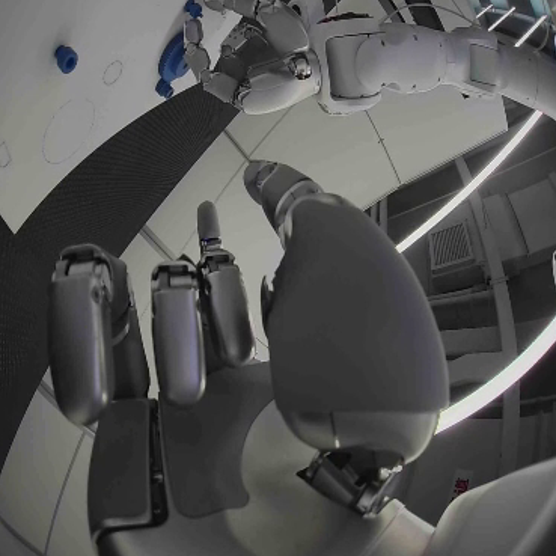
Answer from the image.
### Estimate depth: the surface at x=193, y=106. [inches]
14.8 inches.

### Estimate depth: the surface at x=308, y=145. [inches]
44.2 inches.

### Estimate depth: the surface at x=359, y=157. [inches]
44.1 inches.

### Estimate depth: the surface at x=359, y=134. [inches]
41.8 inches.

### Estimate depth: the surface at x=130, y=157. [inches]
11.3 inches.

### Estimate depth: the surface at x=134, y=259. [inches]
45.3 inches.

